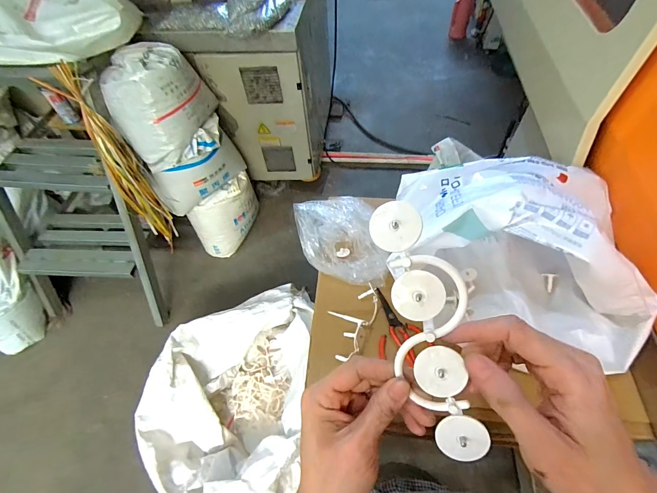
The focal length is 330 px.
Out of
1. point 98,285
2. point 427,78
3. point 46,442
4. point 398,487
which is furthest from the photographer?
point 427,78

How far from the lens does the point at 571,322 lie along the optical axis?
1.946 feet

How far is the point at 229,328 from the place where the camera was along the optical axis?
3.863ft

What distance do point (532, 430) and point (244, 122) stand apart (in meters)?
1.403

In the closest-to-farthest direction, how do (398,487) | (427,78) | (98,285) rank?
1. (398,487)
2. (98,285)
3. (427,78)

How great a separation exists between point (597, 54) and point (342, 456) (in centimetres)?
75.3

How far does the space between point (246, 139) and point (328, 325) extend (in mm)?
1048

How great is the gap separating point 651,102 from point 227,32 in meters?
1.110

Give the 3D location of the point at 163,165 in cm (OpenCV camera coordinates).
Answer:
(-56.2, -27.5, 111.8)

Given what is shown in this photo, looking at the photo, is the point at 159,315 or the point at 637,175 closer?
the point at 637,175

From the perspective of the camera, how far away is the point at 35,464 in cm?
102.7

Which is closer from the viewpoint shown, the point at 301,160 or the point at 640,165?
the point at 640,165

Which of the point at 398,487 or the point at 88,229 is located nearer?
the point at 398,487

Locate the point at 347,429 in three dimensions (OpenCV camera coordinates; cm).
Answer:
(1.3, 12.9, 23.0)

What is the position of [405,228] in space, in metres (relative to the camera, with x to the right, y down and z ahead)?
(0.051, -0.012, 0.218)

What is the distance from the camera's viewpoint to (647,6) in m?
0.484

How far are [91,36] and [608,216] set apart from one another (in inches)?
53.89

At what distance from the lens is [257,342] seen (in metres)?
1.317

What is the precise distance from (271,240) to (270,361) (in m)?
0.611

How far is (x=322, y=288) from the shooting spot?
0.669 meters

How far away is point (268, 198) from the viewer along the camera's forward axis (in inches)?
66.73

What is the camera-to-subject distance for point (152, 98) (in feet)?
3.341

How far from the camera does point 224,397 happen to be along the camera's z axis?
1212 millimetres
